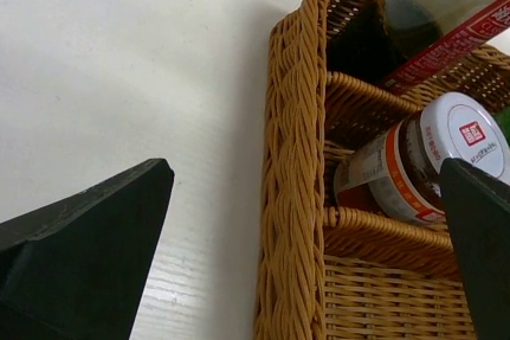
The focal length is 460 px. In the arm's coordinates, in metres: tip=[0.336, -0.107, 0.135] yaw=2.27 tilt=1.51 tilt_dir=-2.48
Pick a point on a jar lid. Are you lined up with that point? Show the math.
Jar lid: pixel (459, 129)
Where the gripper would land if it went straight down: (173, 266)
Error right in the image ~ 0.105 m
Error up in the image ~ 0.062 m
Image right, in the arm's axes = (cos(yaw), sin(yaw)) = (cos(2.27), sin(2.27)) = (-0.644, 0.765)
Image up, in the arm's axes = (-sin(yaw), cos(yaw)) = (-0.765, -0.644)
Move = error right * image right + error up * image up = 0.105 * (-0.644, 0.765) + 0.062 * (-0.765, -0.644) = (-0.115, 0.040) m
Target = tip + move = (0.336, -0.107) + (-0.115, 0.040) = (0.221, -0.067) m
Distance to move = sqrt((-0.115)**2 + 0.040**2) = 0.122 m
Lined up (within 0.02 m)? 0.122 >= 0.02, so no
